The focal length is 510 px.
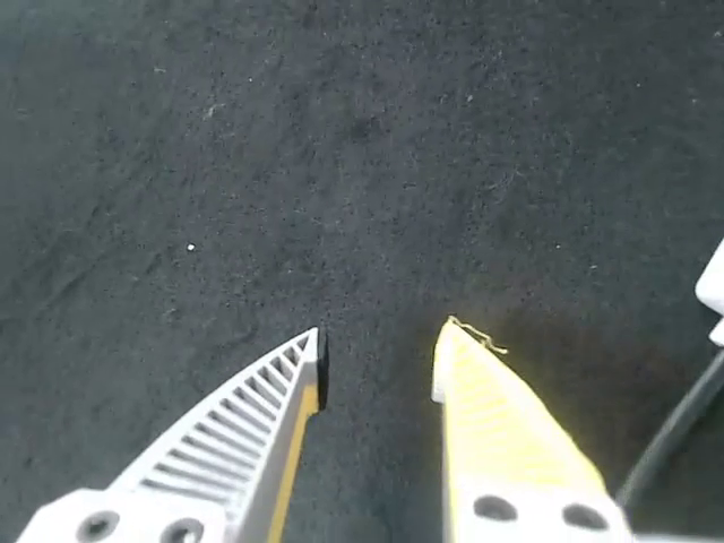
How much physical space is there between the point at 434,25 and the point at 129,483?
6.45 inches

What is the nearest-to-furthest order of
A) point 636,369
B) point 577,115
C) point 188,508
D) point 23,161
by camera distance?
point 188,508, point 636,369, point 577,115, point 23,161

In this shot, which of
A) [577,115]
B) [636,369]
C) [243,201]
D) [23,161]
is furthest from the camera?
[23,161]

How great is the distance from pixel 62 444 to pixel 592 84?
0.668 ft

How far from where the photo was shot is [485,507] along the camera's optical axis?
0.252 feet

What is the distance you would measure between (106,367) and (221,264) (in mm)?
52

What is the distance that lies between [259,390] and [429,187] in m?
0.09

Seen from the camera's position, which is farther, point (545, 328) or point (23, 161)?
point (23, 161)

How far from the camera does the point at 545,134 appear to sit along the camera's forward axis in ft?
0.51

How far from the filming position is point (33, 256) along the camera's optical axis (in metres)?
0.19

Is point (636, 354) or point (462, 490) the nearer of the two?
point (462, 490)

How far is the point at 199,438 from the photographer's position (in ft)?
0.30

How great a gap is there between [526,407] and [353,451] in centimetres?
6.3

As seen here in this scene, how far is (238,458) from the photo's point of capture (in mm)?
87

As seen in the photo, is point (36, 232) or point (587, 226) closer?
point (587, 226)

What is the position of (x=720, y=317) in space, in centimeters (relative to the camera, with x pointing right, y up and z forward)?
(9.2, -1.2, 13.1)

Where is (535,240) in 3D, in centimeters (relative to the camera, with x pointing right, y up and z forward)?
(5.1, 0.9, 14.8)

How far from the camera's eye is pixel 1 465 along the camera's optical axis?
0.17 metres

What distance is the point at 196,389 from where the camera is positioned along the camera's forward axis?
0.16 metres

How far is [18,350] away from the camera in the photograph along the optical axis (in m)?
0.18

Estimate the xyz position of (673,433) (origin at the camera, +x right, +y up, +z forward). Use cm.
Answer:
(7.8, -4.0, 12.7)

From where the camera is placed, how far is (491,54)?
167mm

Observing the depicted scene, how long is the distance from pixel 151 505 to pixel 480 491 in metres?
0.05
